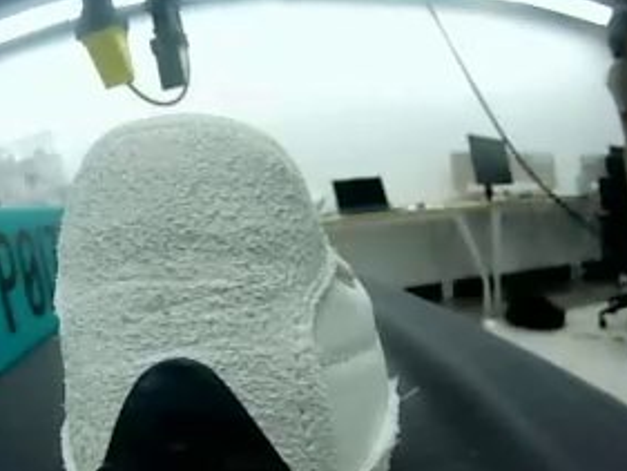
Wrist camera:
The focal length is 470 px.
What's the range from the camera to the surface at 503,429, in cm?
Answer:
Around 18.1 cm.
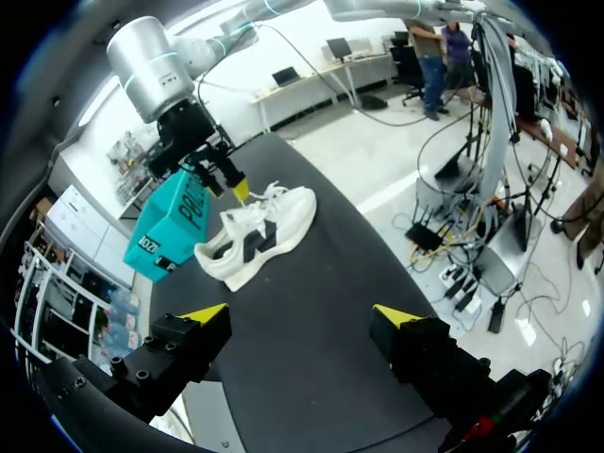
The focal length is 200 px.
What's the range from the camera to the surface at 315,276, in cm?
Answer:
Around 35.8 cm.
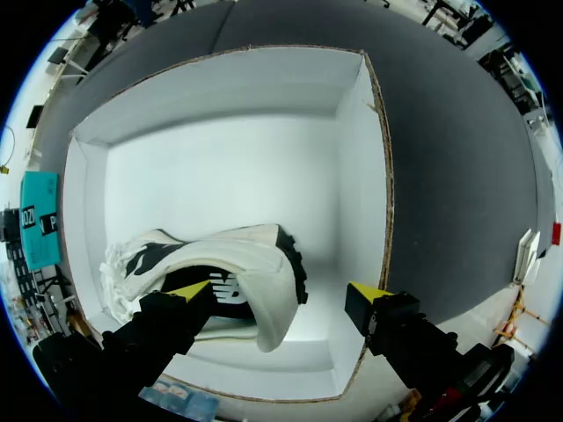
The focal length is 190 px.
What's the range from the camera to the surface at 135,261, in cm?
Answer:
Around 14.3 cm.
